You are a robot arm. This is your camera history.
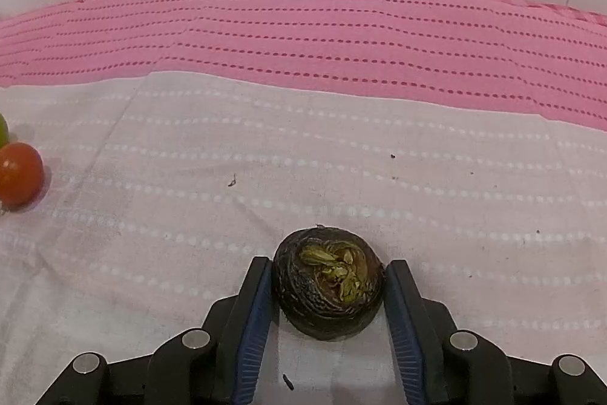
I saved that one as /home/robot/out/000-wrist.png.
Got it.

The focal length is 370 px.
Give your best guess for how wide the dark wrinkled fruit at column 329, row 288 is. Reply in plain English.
The estimated width of the dark wrinkled fruit at column 329, row 288 is 1.3 inches.
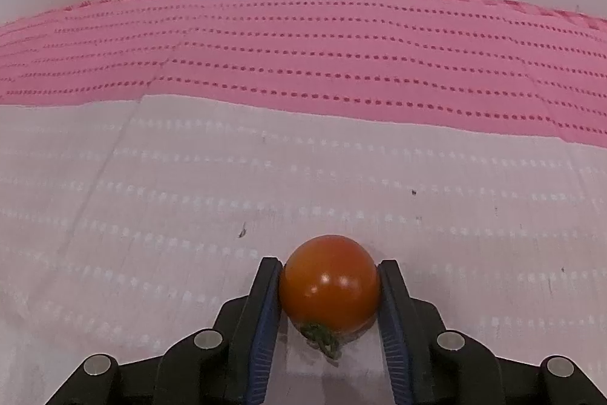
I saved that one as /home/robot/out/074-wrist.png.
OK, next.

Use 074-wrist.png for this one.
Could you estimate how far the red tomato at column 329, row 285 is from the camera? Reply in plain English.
The distance between the camera and the red tomato at column 329, row 285 comes out to 4.0 inches.
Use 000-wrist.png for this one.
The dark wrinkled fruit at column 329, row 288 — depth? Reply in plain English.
The depth of the dark wrinkled fruit at column 329, row 288 is 4.2 inches.
